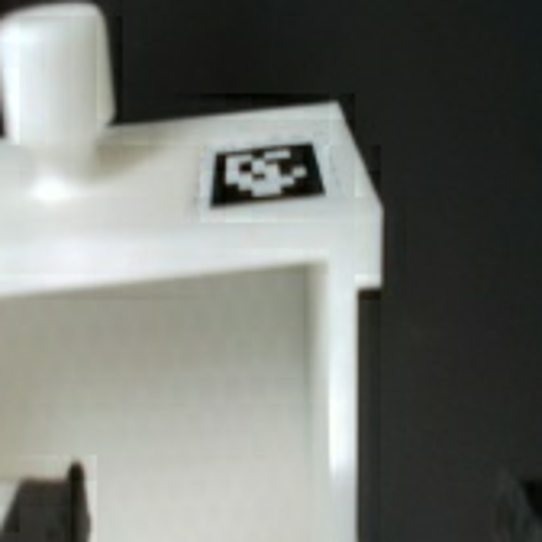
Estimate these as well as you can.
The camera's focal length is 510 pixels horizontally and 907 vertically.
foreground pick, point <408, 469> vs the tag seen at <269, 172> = tag seen at <269, 172>
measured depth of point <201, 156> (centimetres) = 10
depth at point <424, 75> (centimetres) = 17
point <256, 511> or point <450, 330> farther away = point <450, 330>
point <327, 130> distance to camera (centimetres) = 11
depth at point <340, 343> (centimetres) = 8
